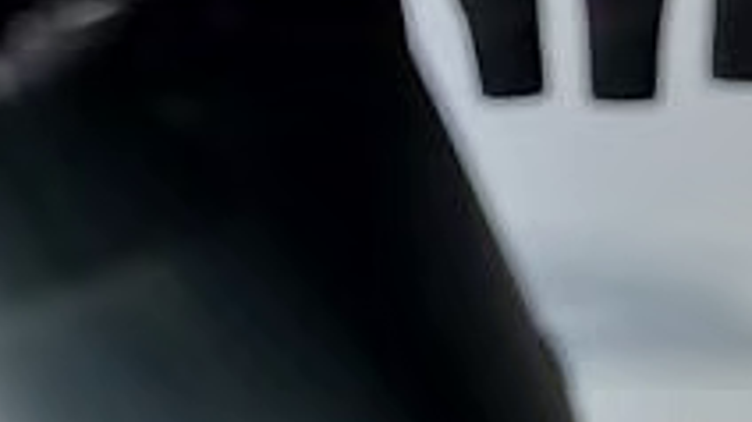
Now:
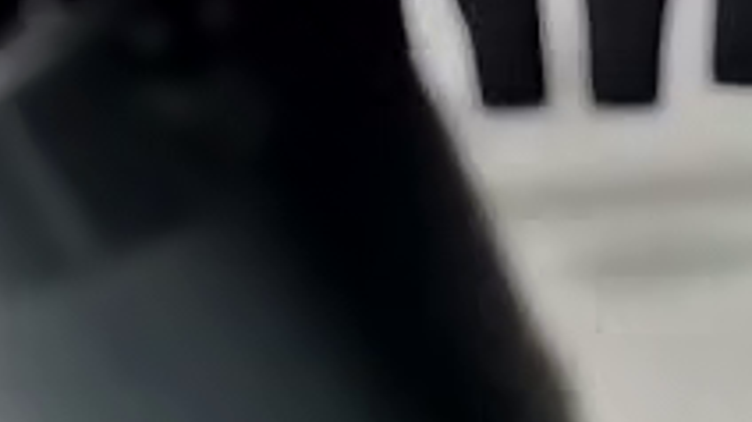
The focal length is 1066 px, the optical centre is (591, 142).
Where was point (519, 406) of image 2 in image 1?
on the gripper
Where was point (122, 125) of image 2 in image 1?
on the gripper
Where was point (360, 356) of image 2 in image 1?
on the gripper
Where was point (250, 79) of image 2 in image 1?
on the gripper
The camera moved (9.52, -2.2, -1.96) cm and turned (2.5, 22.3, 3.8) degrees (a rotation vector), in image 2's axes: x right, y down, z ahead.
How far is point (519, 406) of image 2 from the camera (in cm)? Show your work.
Match in image 1: it moves with the camera, so can't triangulate
Depth ≈ 7.1 cm
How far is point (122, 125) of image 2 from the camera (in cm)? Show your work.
Match in image 1: it moves with the camera, so can't triangulate
Depth ≈ 5.3 cm
